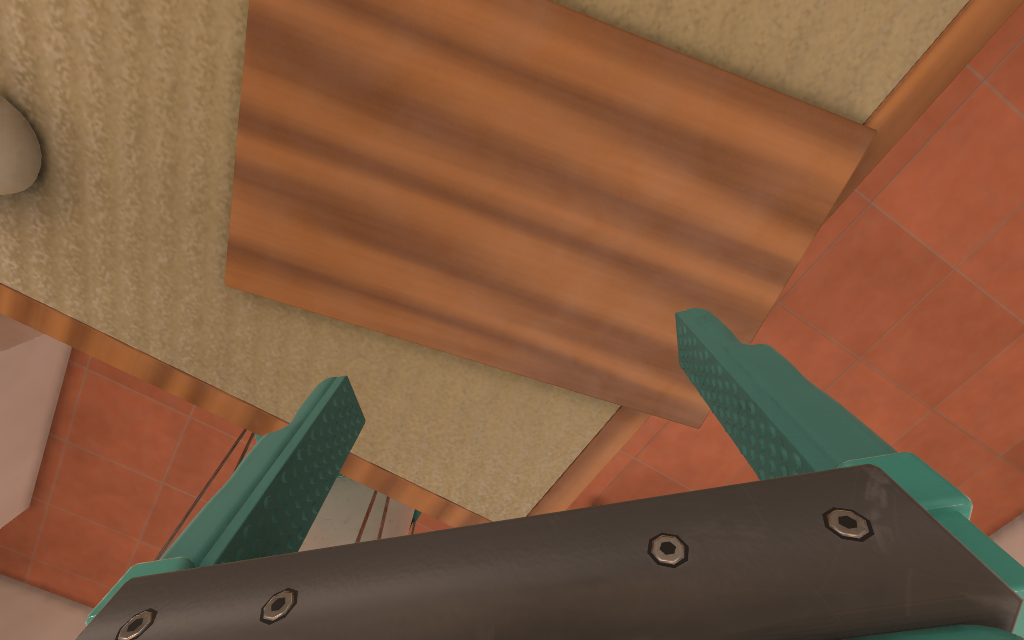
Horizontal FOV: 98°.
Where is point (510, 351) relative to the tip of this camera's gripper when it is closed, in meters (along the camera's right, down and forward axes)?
(-0.001, 0.009, 0.220)

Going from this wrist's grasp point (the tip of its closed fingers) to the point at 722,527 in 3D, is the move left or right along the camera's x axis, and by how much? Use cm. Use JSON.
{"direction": "right", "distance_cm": 2.6}

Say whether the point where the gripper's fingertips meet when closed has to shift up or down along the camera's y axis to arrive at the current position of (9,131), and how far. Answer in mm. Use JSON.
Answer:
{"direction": "up", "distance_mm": 147}

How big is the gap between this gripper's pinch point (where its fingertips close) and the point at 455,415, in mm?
276

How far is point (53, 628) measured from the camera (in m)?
1.568

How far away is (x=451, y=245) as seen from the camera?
0.338 metres

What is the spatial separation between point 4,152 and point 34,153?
0.020 meters

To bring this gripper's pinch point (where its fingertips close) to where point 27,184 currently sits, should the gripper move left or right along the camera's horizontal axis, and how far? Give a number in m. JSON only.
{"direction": "left", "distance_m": 0.362}

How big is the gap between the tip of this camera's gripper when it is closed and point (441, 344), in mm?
226

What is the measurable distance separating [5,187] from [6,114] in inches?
1.98

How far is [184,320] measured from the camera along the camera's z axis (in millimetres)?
382

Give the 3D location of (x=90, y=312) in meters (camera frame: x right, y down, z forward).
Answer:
(-0.361, -0.006, 0.381)

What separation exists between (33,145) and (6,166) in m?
0.024

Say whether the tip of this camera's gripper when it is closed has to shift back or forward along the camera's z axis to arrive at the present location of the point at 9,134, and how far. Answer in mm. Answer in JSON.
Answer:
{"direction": "forward", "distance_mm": 155}

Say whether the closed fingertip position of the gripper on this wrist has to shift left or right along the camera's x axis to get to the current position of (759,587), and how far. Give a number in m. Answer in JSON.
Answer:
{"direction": "right", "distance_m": 0.027}

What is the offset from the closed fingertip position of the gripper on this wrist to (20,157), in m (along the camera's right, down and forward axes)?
(-0.348, -0.132, 0.163)

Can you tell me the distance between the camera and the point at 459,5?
280 mm

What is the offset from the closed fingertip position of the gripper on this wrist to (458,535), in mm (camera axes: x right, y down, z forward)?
(-7, 13, -89)

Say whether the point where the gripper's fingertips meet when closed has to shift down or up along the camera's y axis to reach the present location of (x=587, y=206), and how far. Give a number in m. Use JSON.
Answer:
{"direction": "up", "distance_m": 0.100}

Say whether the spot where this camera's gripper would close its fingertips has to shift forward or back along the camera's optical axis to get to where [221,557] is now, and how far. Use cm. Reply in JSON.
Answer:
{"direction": "back", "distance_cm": 6.4}
